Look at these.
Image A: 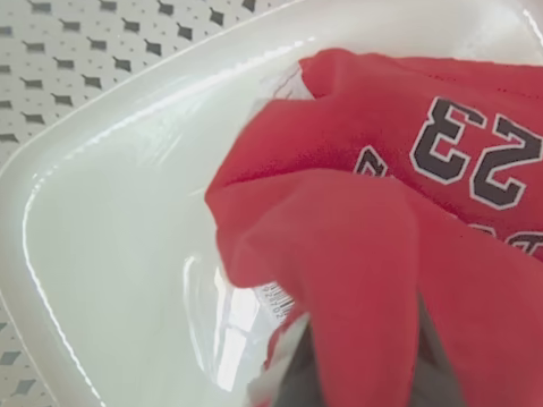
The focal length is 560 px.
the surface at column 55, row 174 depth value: 24.8 centimeters
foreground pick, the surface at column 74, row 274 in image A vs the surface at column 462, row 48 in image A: the surface at column 462, row 48 in image A
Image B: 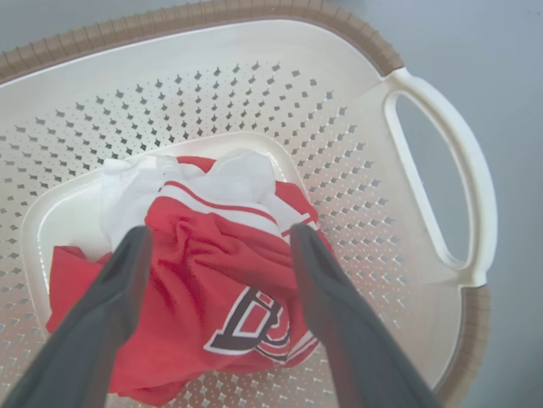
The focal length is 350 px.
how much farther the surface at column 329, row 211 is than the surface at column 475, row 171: 12.9 centimeters
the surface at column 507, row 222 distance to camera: 37.3 centimeters
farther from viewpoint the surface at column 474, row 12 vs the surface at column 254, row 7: the surface at column 474, row 12
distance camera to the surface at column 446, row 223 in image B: 35.7 centimeters
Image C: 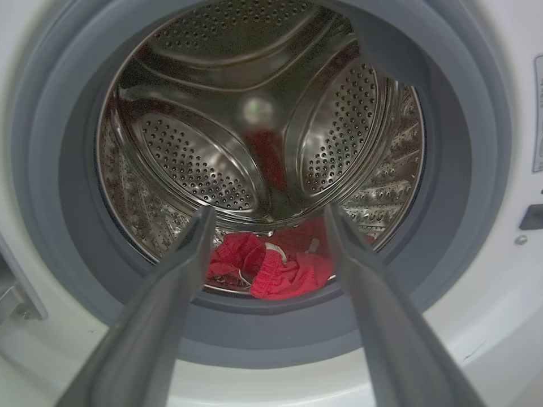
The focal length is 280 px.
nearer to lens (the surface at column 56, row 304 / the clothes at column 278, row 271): the surface at column 56, row 304
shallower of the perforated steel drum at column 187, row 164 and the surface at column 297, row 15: the surface at column 297, row 15
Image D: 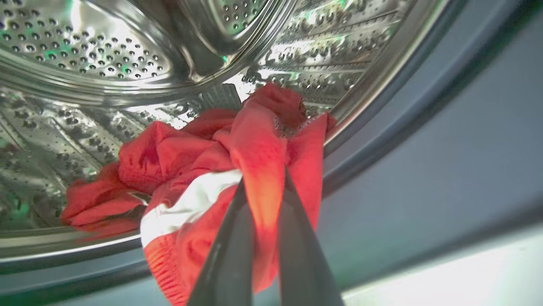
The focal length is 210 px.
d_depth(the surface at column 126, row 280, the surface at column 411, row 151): 2.7 centimeters
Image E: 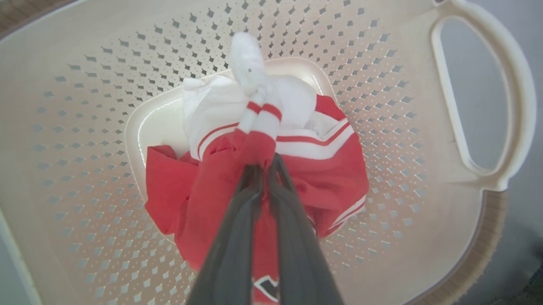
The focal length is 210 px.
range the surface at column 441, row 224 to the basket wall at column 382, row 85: 12.6 centimeters
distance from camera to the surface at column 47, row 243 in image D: 13.6 centimeters
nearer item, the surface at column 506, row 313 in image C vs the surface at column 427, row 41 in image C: the surface at column 427, row 41 in image C
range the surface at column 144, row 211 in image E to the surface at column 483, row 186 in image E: 28.8 centimeters
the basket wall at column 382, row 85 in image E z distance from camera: 19.4 centimeters
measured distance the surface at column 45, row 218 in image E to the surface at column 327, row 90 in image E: 27.8 centimeters
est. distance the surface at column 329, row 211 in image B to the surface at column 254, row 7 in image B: 18.0 centimeters
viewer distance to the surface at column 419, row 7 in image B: 38.4 centimeters
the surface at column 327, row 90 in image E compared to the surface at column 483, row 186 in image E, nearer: the surface at column 483, row 186 in image E
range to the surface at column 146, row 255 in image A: 25.3 centimeters
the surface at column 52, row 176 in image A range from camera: 24.8 centimeters
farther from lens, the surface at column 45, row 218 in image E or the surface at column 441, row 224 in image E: the surface at column 441, row 224 in image E
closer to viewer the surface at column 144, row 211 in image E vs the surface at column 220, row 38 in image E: the surface at column 220, row 38 in image E
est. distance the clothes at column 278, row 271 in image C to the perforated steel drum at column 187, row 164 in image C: 36.6 centimeters
